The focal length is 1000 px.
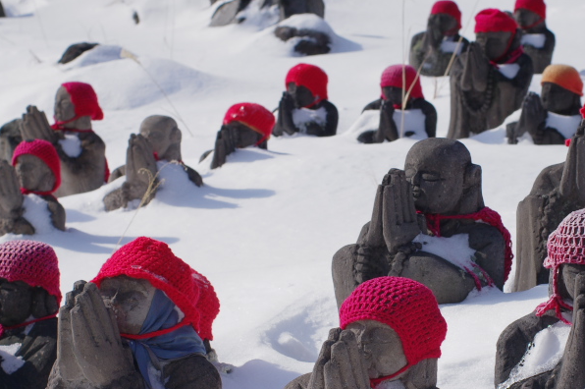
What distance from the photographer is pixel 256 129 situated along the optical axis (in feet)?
26.9

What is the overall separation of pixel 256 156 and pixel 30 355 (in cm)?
436

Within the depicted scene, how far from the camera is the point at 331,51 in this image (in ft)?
42.7

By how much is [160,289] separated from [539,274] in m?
1.95

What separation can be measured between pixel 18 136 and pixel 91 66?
2.79m

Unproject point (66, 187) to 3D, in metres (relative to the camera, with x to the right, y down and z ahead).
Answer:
(-1.88, -0.06, 8.34)

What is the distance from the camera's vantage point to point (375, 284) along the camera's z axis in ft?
9.34

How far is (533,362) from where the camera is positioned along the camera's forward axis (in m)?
3.18

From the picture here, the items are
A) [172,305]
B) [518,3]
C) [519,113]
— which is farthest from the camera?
[518,3]

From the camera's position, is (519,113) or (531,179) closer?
(531,179)

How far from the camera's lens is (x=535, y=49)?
35.0 ft

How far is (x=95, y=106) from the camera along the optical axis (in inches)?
328

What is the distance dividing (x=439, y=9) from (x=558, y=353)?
28.2 feet

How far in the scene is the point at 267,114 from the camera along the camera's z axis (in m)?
8.27

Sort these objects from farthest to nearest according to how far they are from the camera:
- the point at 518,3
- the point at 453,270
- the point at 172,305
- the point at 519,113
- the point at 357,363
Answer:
the point at 518,3 > the point at 519,113 > the point at 453,270 > the point at 172,305 > the point at 357,363

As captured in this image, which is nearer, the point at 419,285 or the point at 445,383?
the point at 419,285

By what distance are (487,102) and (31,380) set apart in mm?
5807

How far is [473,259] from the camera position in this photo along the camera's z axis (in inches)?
168

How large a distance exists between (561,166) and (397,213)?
824 millimetres

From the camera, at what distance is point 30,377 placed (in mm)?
3808

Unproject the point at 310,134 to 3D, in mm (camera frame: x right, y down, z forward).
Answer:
(166, -547, 9108)

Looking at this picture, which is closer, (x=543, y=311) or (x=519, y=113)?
(x=543, y=311)

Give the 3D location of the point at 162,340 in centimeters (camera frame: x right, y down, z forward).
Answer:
(-40, 45, 307)
